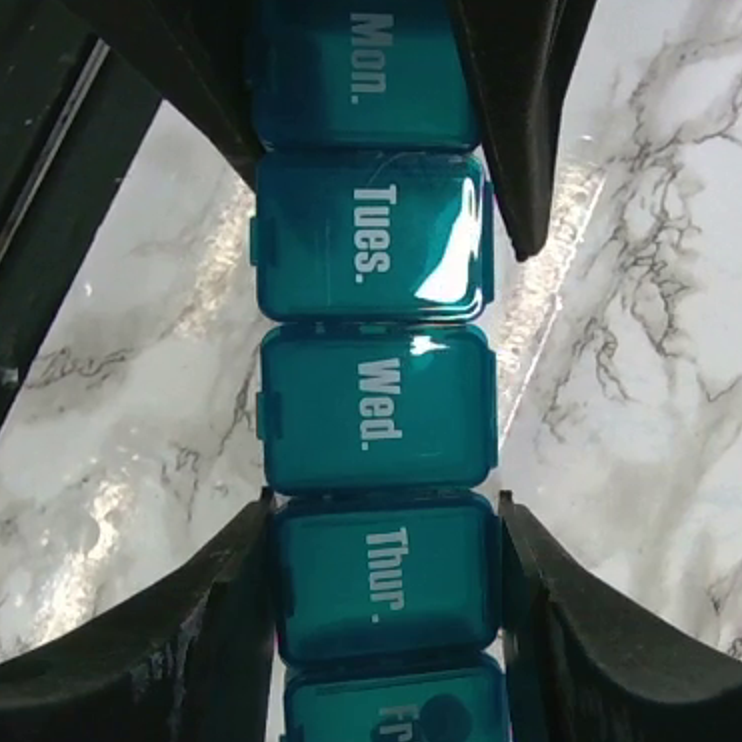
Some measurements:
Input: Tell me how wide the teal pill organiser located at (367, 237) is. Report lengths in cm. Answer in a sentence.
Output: From the image, the width of the teal pill organiser located at (367, 237) is estimated at 2.8 cm.
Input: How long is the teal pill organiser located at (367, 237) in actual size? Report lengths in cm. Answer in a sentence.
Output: End to end, the teal pill organiser located at (367, 237) spans about 4.0 cm.
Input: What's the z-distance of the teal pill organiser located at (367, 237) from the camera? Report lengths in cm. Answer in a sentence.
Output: The teal pill organiser located at (367, 237) is at a depth of 13.1 cm.
